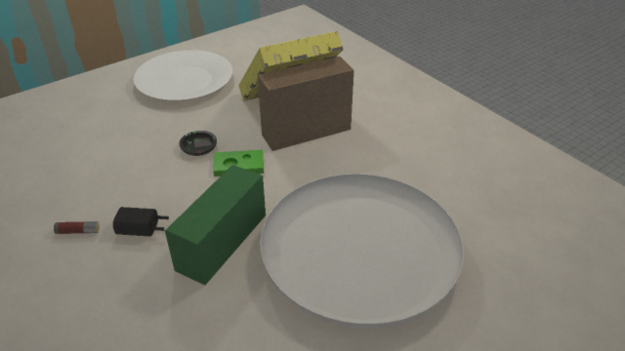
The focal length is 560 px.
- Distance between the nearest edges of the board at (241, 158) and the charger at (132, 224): 3.9 inches
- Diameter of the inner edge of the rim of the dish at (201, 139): 1.7 inches
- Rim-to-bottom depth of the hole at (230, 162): 0.2 inches
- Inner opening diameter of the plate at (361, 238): 8.9 inches
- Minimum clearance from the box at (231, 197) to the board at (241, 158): 2.3 inches
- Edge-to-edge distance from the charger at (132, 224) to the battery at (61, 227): 0.9 inches
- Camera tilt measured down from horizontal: 41°
